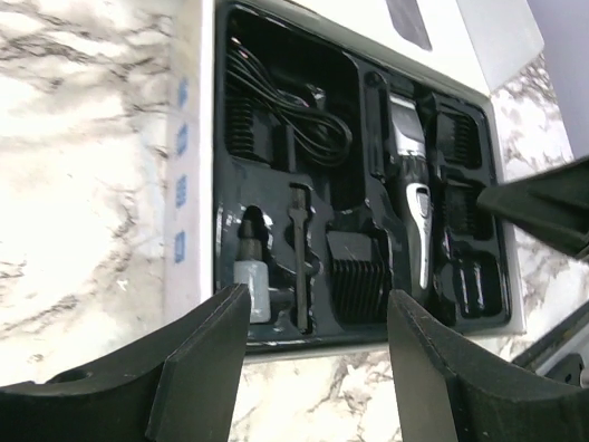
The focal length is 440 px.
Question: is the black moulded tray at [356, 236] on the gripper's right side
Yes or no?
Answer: yes

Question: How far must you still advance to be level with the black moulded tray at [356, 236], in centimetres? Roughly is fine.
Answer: 10 centimetres

